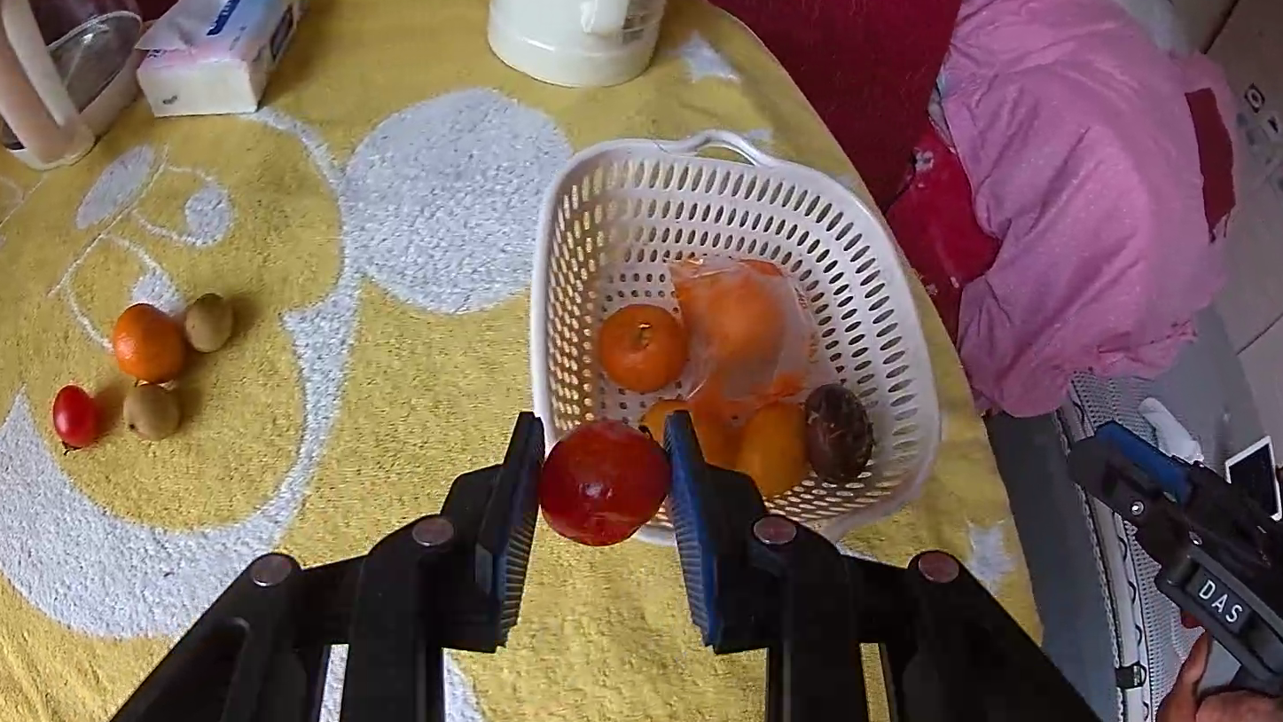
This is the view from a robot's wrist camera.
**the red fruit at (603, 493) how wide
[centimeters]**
about 2.6 centimeters

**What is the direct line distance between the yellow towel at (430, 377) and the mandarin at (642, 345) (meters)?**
about 0.094 meters

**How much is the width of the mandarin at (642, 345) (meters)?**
about 0.040 meters

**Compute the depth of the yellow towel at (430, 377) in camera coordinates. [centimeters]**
about 23.2 centimeters

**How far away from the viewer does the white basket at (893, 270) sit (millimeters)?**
about 229 millimeters

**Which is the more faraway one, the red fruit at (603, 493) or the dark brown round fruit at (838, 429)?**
the dark brown round fruit

